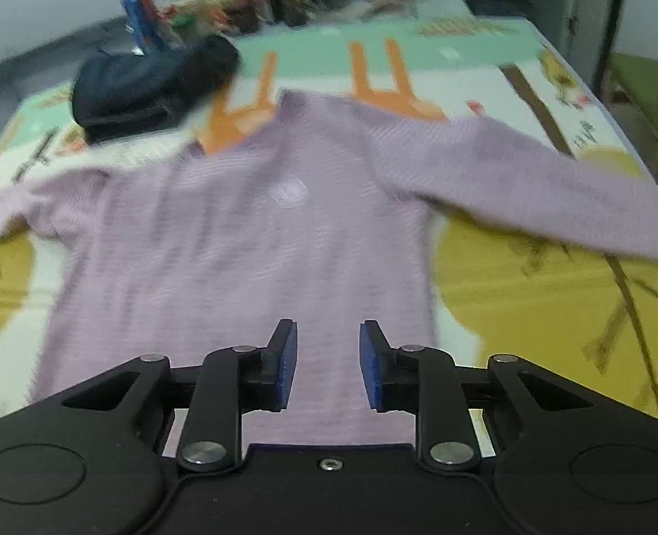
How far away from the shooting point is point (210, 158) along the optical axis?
0.517 m

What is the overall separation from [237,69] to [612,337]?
0.690 meters

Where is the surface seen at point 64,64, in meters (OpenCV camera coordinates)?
(-1.231, -0.910, 1.515)

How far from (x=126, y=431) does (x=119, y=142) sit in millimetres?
659

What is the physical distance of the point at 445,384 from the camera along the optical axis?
3.19 inches

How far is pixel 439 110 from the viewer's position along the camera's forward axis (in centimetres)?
53.6

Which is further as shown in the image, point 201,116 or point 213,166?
point 201,116

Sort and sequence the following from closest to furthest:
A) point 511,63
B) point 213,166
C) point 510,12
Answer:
point 213,166, point 511,63, point 510,12

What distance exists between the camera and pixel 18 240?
19.90 inches

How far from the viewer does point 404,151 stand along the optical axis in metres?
0.461

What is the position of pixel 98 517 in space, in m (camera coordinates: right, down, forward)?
(-0.029, 0.033, 0.042)

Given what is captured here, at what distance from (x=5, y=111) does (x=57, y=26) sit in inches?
20.10

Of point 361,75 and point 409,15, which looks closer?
point 361,75

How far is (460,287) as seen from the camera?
0.379 m

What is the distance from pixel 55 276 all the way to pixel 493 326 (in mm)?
495

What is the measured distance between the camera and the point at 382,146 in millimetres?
477

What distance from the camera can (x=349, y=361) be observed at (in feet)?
1.130

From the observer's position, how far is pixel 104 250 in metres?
0.454

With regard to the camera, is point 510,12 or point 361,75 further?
point 510,12

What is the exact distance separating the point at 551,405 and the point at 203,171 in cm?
49.6

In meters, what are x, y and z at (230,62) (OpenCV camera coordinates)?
(-0.167, -0.342, 0.643)

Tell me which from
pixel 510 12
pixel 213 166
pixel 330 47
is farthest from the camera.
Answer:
pixel 510 12

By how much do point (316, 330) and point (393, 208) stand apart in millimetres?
153
